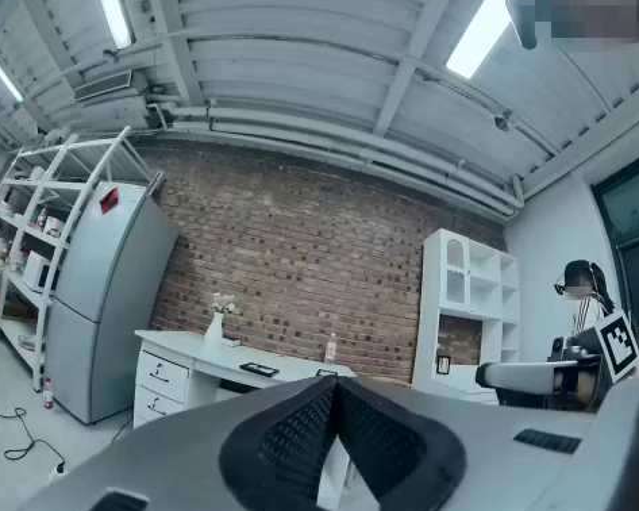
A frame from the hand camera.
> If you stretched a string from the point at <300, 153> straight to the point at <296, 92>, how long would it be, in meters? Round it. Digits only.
0.60
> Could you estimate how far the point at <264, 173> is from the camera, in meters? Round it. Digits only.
1.89
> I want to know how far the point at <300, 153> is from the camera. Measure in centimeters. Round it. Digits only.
198
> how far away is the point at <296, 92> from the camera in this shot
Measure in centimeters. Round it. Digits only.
168
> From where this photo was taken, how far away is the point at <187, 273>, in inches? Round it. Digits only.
60
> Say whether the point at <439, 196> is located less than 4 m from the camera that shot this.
yes
